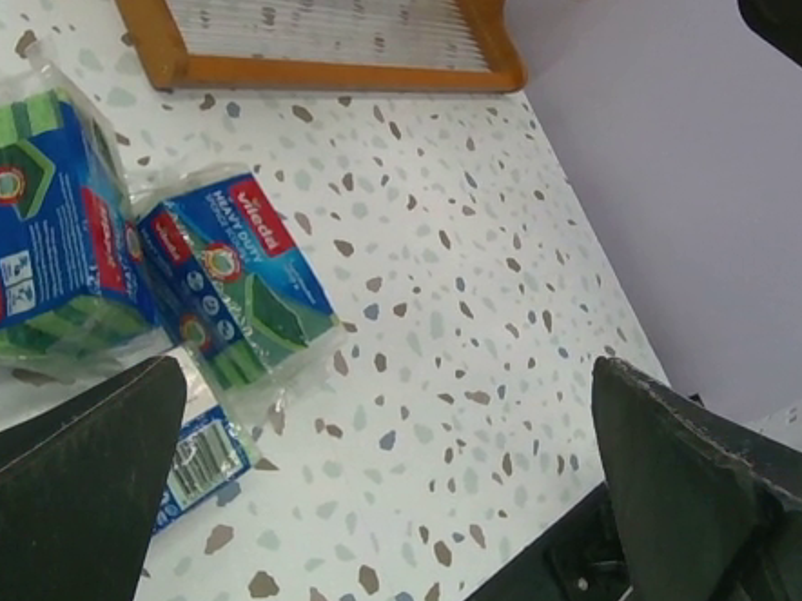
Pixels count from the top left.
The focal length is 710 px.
Estimate the camera's range to the blue-green packs at pixel (33,238). A rough figure will do. Answer: 32 cm.
Give the horizontal offset in the image from the fingertips to the blue-green packs at pixel (33,238). A rough figure will do. Answer: 17 cm left.
